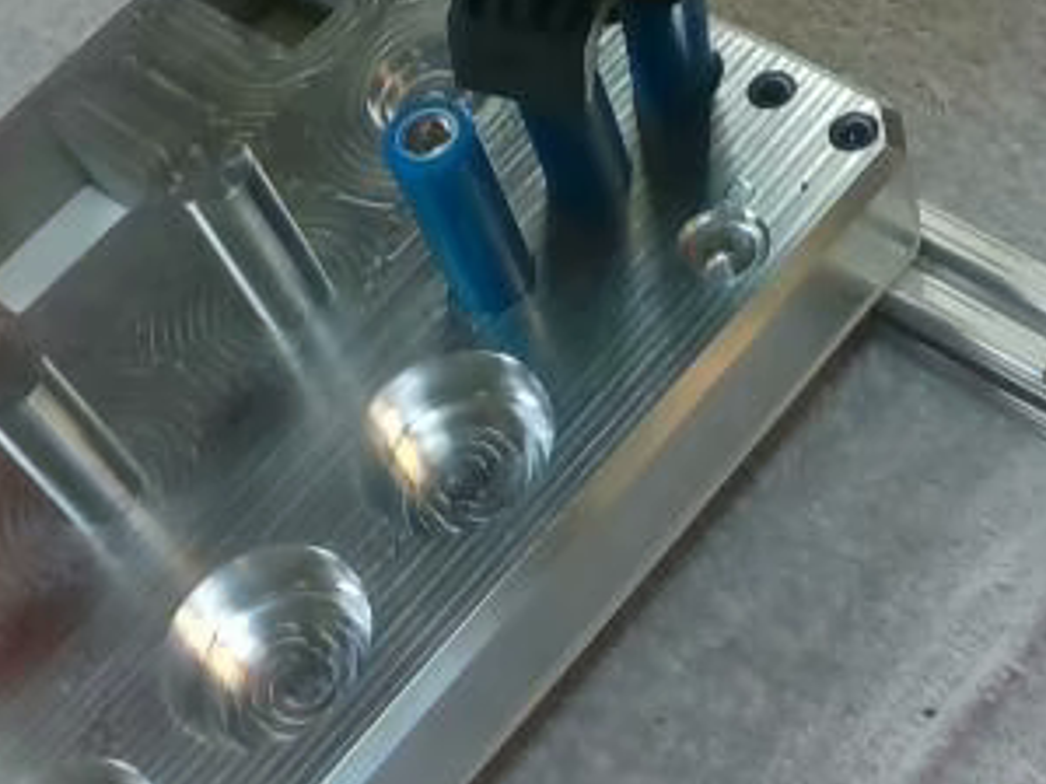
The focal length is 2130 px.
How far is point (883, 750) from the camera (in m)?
0.411
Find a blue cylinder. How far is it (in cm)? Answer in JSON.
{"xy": [435, 148], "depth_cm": 39.2}
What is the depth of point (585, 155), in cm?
41.7
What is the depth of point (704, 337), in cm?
40.7
